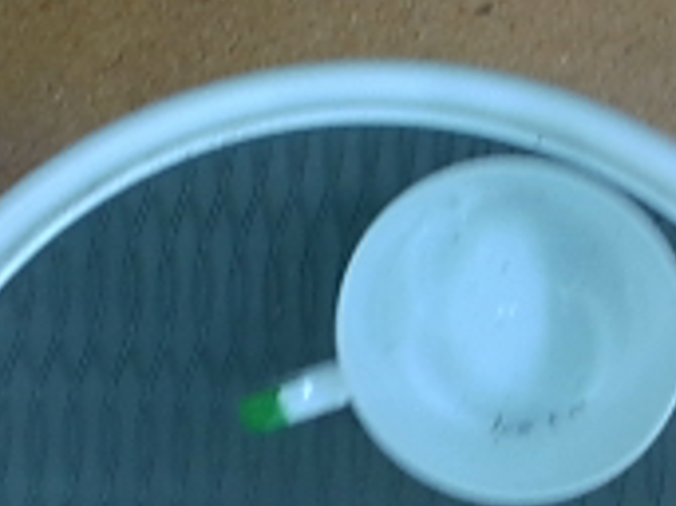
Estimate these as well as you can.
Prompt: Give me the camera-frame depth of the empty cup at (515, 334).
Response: 31.6 centimeters.

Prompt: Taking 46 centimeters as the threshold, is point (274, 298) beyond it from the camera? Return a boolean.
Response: false

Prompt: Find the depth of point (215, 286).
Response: Point (215, 286) sits about 33.7 centimeters away.

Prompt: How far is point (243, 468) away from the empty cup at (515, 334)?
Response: Roughly 8.5 centimeters in a straight line.

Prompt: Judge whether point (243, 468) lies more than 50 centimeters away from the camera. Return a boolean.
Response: false

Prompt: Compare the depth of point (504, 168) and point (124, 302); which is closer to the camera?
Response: Should be point (504, 168).

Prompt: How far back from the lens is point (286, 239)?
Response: I'd estimate 33.5 centimeters.

